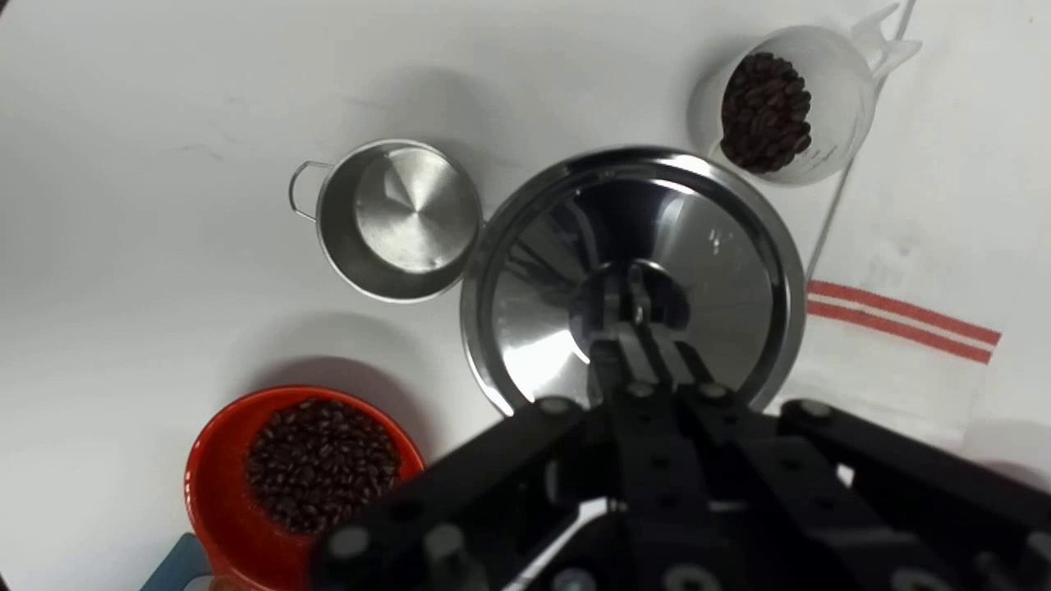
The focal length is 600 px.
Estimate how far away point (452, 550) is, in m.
0.086
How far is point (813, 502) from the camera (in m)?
0.090
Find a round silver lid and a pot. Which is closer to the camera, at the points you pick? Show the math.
Round silver lid: at (722, 263), depth ~ 17.9 cm
Pot: at (415, 214), depth ~ 37.6 cm
Comparison: 17.9 < 37.6
Closer: round silver lid
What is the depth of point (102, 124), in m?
0.393
